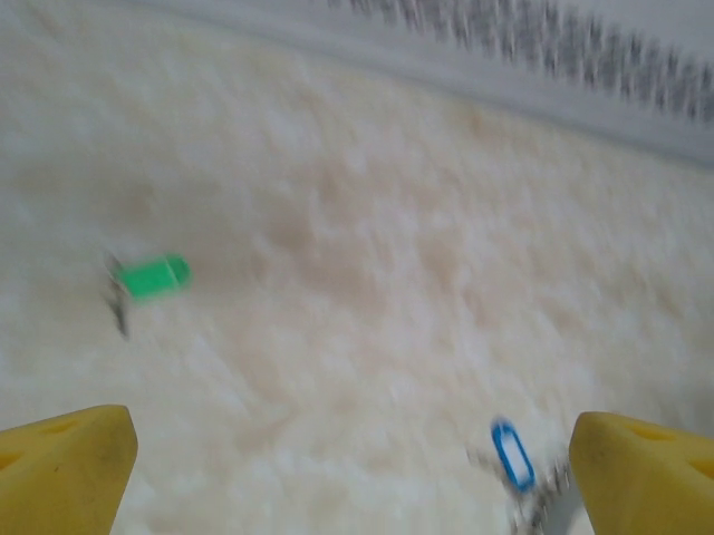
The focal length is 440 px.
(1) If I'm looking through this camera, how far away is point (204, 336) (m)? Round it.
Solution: 0.29 meters or so.
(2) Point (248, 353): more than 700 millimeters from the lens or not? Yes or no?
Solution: No
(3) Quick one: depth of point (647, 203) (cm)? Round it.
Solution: The camera is 54 centimeters from point (647, 203).
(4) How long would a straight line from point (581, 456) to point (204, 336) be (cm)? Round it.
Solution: My estimate is 24 centimeters.
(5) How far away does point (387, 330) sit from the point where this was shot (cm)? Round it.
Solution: 34 centimeters.
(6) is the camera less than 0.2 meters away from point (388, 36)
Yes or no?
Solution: No
